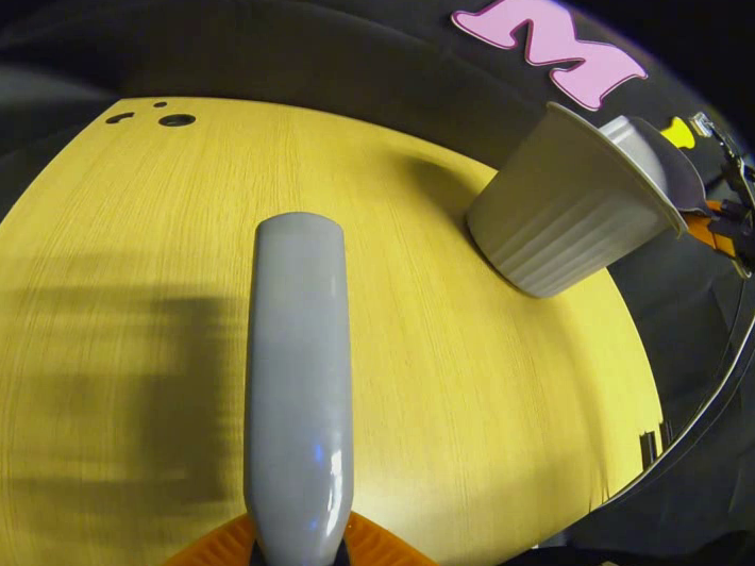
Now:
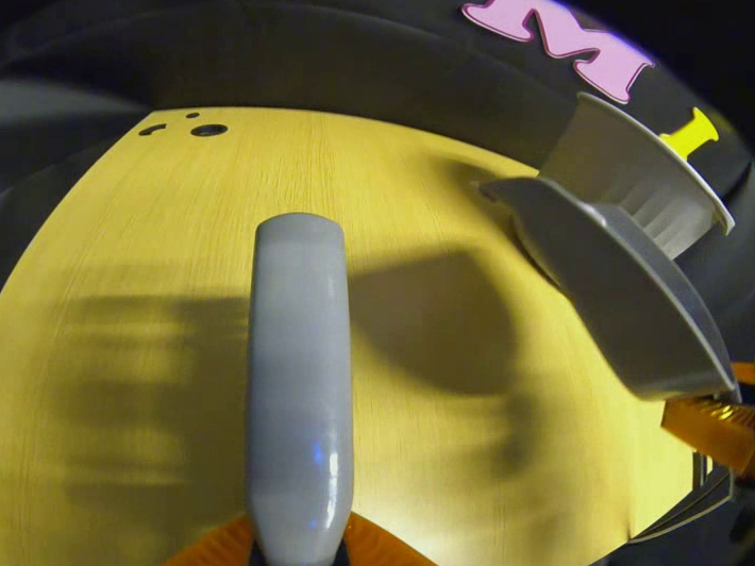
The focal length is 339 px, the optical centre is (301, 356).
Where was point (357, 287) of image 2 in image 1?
hidden
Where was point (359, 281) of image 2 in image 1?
hidden
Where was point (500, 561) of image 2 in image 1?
[464, 539]
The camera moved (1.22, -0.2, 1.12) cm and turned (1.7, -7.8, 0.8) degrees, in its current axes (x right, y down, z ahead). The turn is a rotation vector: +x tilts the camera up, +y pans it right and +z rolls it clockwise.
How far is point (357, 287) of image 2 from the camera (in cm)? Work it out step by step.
Same point in image 1: hidden, so can't triangulate
Depth by eye ~ 24.8 cm
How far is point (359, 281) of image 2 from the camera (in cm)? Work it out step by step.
Same point in image 1: hidden, so can't triangulate
Depth by eye ~ 25.2 cm
